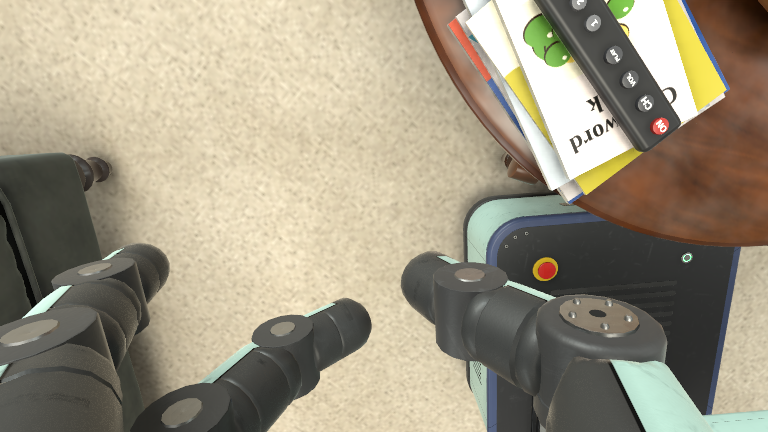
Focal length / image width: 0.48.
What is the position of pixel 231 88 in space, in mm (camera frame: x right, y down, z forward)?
(-345, -288, 863)

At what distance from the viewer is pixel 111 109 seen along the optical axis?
86.7 cm

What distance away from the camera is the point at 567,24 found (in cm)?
34.4

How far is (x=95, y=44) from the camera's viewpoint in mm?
832

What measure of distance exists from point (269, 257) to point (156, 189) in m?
0.311

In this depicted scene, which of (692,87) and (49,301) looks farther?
(692,87)

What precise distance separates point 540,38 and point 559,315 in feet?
1.142

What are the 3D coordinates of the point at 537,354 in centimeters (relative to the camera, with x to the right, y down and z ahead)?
(3.8, 3.4, 9.4)

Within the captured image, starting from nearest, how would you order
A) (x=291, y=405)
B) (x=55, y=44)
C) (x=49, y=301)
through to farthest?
(x=49, y=301)
(x=55, y=44)
(x=291, y=405)

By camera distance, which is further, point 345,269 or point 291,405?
point 291,405

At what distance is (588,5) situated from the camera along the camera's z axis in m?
0.340

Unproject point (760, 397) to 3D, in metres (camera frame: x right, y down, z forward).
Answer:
(1.114, 0.537, 1.130)

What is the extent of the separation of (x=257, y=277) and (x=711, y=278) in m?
0.989

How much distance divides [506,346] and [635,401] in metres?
0.037

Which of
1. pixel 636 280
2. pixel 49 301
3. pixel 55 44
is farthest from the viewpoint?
pixel 55 44

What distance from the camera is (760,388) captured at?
44.17 inches

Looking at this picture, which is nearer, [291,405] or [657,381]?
[657,381]

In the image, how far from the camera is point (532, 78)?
37.2 centimetres

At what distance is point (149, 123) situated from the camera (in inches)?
34.53

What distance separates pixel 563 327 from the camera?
0.289ft

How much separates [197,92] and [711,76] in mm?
902

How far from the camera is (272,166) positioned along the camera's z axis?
0.911m

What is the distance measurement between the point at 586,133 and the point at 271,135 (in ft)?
2.287
